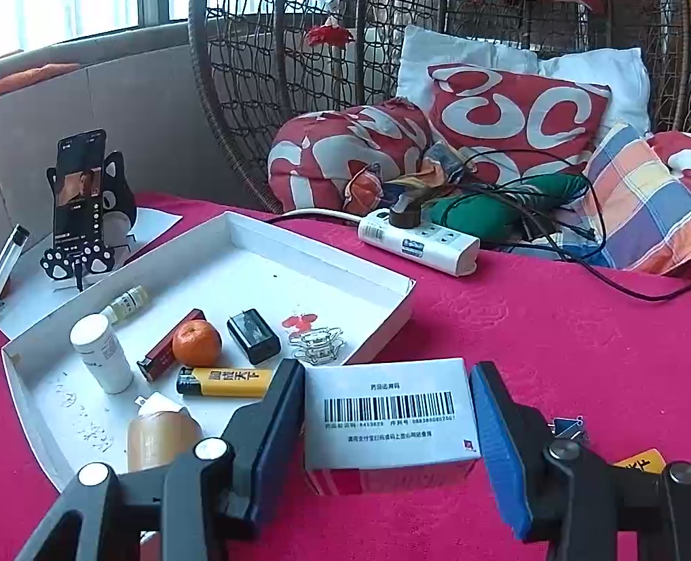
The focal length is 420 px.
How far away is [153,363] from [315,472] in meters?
0.262

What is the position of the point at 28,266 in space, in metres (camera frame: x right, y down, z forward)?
(-0.458, -0.013, 0.473)

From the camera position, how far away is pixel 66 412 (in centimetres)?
28.3

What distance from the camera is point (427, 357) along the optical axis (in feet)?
1.080

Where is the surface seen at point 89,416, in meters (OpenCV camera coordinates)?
(-0.210, 0.111, 0.282)

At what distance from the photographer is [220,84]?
0.580m

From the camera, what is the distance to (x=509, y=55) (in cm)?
81.5

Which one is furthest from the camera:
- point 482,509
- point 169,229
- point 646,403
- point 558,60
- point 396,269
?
point 558,60

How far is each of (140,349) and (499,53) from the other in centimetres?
92.6

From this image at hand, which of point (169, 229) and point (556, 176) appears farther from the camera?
point (556, 176)

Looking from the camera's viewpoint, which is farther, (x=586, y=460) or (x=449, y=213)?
(x=449, y=213)

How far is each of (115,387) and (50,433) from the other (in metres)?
0.075

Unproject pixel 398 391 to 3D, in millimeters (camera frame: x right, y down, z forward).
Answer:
(15, 32, 116)

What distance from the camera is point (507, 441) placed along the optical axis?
0.269 feet

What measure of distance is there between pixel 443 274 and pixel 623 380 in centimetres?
20.8

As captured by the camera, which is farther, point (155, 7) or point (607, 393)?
point (155, 7)

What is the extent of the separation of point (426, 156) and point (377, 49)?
0.344 meters

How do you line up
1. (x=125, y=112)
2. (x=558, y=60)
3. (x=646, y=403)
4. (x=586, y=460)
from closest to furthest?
1. (x=586, y=460)
2. (x=646, y=403)
3. (x=125, y=112)
4. (x=558, y=60)

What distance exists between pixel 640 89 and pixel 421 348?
76.3 centimetres

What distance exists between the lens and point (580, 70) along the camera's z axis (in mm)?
723

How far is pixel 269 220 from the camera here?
52.9cm

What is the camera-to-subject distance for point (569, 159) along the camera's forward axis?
0.690 m

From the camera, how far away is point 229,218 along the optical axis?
0.472 metres
